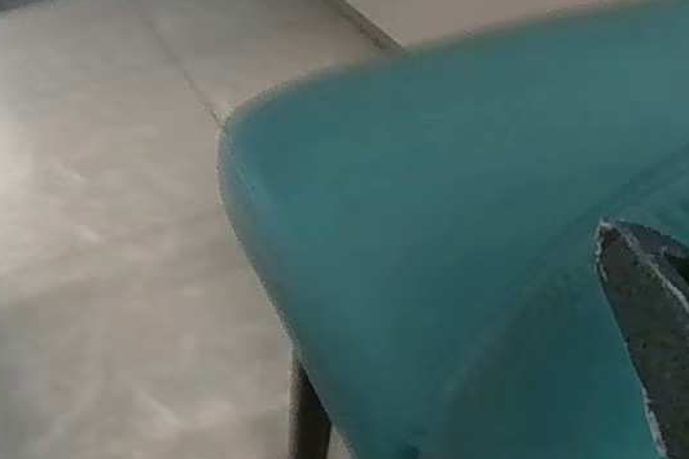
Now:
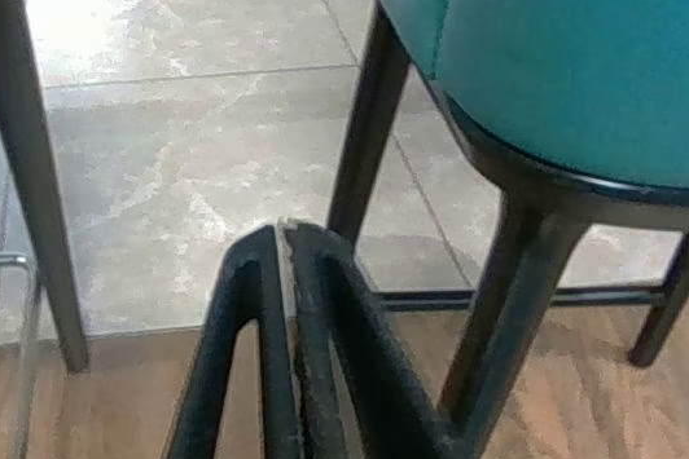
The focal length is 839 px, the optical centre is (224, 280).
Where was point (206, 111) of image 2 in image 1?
[128, 283]
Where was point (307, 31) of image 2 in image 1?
[211, 165]
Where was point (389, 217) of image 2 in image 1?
hidden
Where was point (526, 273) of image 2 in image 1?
out of view
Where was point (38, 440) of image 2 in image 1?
out of view
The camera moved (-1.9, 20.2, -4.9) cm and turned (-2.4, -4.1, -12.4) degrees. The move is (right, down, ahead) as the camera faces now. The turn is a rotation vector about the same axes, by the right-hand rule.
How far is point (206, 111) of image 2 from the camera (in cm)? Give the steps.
In image 1: (128, 283)
Lens distortion: small
Corrected for the turn = (128, 283) rotated by (2.4, 4.1, 12.4) degrees = (193, 234)
Disparity in y = 234 − 111 = 123 px
Pixels from centre = 234 − 280 = -46 px
Depth = (focal length × move down − pixels from centre × move ahead) / disparity = (839 × 20.2 − (-46) × (-4.9)) / 123 = (16947.8 − 225.4) / 123 = 16722.4 / 123 = 136.0 cm
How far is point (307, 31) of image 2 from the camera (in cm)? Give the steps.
In image 1: (211, 165)
Lens distortion: small
Corrected for the turn = (211, 165) rotated by (2.4, 4.1, 12.4) degrees = (300, 135)
Disparity in y = 135 − 31 = 104 px
Pixels from centre = 135 − 280 = -145 px
Depth = (focal length × move down − pixels from centre × move ahead) / disparity = (839 × 20.2 − (-145) × (-4.9)) / 104 = (16947.8 − 710.5) / 104 = 16237.3 / 104 = 156.1 cm
